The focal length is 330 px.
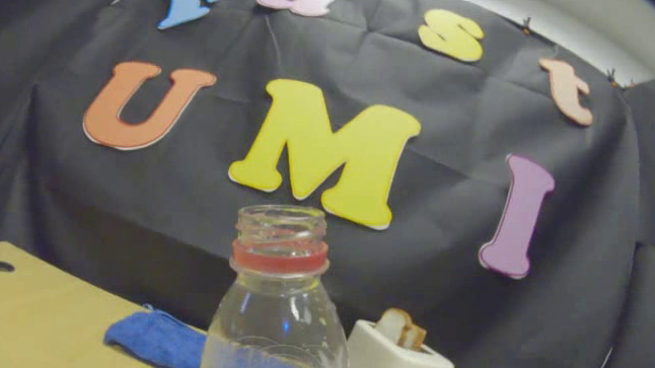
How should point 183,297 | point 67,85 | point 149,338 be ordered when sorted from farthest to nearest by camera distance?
1. point 67,85
2. point 183,297
3. point 149,338

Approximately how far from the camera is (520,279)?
23.78 inches

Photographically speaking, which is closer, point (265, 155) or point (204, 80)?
point (265, 155)

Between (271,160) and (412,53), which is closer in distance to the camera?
(271,160)

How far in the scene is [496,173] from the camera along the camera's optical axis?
68.1 cm

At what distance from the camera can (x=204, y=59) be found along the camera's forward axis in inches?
32.83

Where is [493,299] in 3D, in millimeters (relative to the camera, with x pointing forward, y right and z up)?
(601, 371, -254)

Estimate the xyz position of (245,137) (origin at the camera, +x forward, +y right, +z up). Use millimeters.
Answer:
(716, -178, 125)

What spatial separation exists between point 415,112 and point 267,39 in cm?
46.6

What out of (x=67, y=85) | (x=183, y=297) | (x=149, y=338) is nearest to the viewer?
(x=149, y=338)

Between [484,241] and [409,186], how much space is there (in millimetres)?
208

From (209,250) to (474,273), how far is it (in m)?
0.55

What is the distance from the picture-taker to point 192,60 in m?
0.83

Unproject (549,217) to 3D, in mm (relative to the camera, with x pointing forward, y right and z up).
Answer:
(637, 526, -47)

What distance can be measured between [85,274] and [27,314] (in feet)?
1.03

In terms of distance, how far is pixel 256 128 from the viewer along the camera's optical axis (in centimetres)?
72.5

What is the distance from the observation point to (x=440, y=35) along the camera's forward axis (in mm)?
880

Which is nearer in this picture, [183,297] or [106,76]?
[183,297]

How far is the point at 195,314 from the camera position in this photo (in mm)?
584

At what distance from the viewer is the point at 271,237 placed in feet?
0.30

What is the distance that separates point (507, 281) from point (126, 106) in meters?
1.06

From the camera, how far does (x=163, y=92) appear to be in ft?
2.56

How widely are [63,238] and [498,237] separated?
1.03 metres
